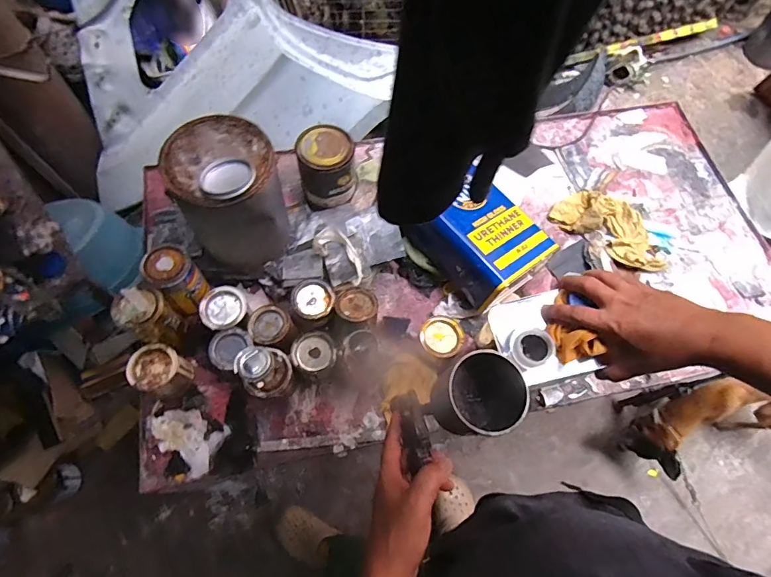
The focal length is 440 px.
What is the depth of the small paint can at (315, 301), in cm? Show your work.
Edge pixels: (311, 279), (311, 329)
Actual size ≈ 8.7 cm
Apparent size = 329 - 279 = 50 px
Depth = focal length · actual size / apparent size = 440 · 8.7 / 50 = 76.6 cm
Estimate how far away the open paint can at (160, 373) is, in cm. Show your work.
Edge pixels: (124, 370), (195, 370)
Actual size ≈ 11.3 cm
Apparent size = 195 - 124 = 71 px
Depth = focal length · actual size / apparent size = 440 · 11.3 / 71 = 70.0 cm
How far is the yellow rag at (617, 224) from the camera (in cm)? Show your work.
Edge pixels: (558, 202), (667, 267)
Actual size ≈ 25.4 cm
Apparent size = √((667 - 558)² + (267 - 202)²) = 127 px
Depth = focal length · actual size / apparent size = 440 · 25.4 / 127 = 88.0 cm
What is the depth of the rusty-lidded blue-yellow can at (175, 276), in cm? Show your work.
Edge pixels: (147, 252), (200, 301)
Actual size ≈ 11.9 cm
Apparent size = √((200 - 147)² + (301 - 252)²) = 72 px
Depth = focal length · actual size / apparent size = 440 · 11.9 / 72 = 72.7 cm
